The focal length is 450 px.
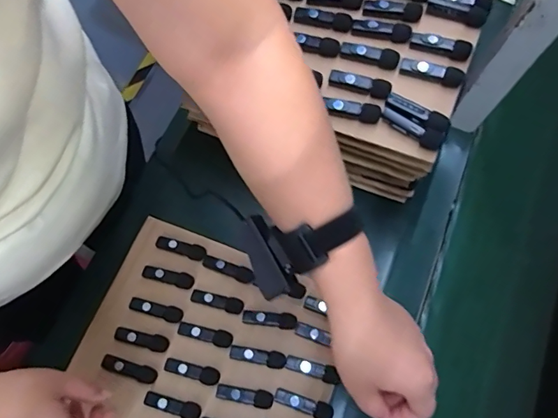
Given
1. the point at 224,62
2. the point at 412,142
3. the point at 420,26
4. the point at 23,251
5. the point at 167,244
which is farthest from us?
the point at 167,244

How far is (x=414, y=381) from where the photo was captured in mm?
339

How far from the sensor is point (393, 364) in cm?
33.5

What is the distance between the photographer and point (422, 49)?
1.592 ft

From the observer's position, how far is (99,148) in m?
0.431

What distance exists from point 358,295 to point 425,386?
3.48 inches

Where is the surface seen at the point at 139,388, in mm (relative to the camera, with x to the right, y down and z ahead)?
(-159, 205, 511)

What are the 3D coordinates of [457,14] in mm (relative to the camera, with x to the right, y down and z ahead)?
(197, -214, 492)

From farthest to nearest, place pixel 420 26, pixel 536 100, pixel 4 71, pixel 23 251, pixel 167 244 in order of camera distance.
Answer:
pixel 536 100 > pixel 167 244 > pixel 420 26 > pixel 23 251 > pixel 4 71

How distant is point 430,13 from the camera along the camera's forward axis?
502 mm

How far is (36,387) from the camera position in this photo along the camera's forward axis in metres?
0.402

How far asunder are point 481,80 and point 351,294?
0.359 metres

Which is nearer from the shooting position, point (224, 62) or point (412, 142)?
point (224, 62)

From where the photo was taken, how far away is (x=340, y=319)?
1.097 feet

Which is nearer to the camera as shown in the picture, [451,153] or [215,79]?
[215,79]

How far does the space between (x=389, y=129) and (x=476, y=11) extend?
169 mm

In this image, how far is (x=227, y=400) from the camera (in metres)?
0.504

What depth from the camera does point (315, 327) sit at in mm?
530

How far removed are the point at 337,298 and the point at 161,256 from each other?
0.992 feet

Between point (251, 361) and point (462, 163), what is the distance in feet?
1.251

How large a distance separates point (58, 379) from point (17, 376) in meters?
0.034

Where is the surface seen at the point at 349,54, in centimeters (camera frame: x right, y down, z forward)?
(7.6, -16.8, 48.5)
